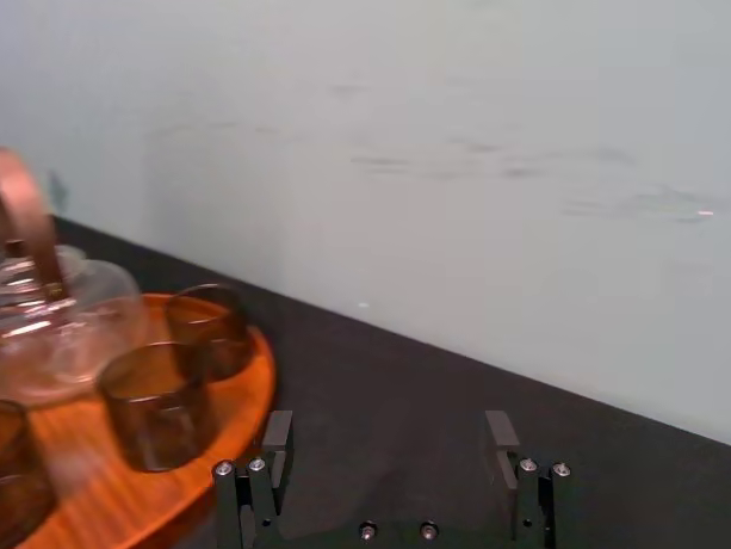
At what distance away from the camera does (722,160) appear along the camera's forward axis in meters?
0.284

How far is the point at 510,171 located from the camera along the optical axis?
14.19 inches

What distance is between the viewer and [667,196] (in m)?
0.307

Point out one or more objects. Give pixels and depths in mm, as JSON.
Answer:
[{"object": "tray", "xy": [121, 493], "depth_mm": 293}]

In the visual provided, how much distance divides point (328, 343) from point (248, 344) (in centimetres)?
8.2

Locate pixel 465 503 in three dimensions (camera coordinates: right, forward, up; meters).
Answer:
(0.062, 0.284, -0.141)

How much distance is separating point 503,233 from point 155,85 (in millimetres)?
463

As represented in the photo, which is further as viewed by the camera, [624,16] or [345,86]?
[345,86]

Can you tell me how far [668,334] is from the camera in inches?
13.14

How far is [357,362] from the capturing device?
0.428 metres

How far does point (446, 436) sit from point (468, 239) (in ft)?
0.536

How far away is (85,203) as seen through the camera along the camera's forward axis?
0.799 m

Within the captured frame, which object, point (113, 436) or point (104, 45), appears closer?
point (113, 436)

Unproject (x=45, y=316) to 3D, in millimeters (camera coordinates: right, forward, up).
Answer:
(-238, 350, -32)

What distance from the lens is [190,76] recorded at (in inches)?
21.13

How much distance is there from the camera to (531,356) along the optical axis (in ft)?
1.325

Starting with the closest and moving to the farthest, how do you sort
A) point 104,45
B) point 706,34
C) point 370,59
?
1. point 706,34
2. point 370,59
3. point 104,45

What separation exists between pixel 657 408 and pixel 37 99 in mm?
949
